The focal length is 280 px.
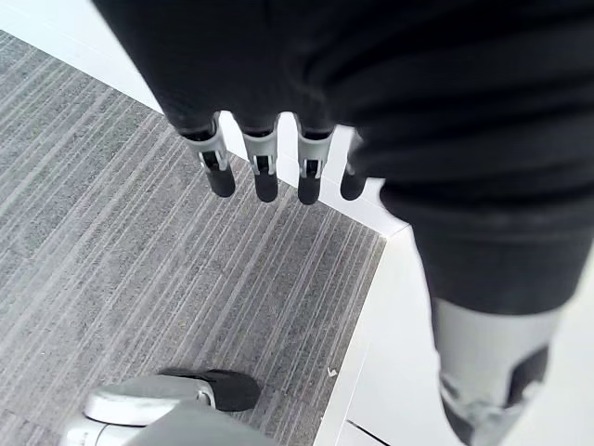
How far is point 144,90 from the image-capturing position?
24.99 inches

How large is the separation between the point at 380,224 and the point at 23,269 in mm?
738

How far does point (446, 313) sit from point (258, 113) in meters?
0.089

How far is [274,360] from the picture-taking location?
23.06 inches

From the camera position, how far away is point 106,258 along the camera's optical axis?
567 millimetres

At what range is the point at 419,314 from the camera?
0.436 metres

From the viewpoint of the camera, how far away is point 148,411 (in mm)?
261

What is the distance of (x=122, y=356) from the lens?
1.736ft

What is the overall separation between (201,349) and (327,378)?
0.266 m

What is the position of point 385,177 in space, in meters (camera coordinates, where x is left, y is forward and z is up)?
(-0.022, 0.078, 0.014)

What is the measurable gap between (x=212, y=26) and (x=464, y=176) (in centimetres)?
6.5

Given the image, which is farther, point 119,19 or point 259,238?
point 259,238

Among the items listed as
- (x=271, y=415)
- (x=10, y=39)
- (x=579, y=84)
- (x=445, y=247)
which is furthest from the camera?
(x=10, y=39)

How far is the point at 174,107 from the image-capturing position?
0.092 metres

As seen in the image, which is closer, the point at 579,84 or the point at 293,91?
the point at 579,84

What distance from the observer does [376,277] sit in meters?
0.678

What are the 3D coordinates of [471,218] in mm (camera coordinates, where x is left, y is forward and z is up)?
(-39, 67, 2)

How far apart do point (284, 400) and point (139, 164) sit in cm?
59.0

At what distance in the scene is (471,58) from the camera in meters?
0.052

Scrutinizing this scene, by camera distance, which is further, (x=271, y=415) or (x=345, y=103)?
(x=271, y=415)

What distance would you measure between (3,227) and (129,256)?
23.5 cm

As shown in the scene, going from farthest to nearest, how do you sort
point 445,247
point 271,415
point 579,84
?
point 271,415, point 445,247, point 579,84

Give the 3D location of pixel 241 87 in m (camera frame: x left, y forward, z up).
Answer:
(0.018, 0.079, 0.038)
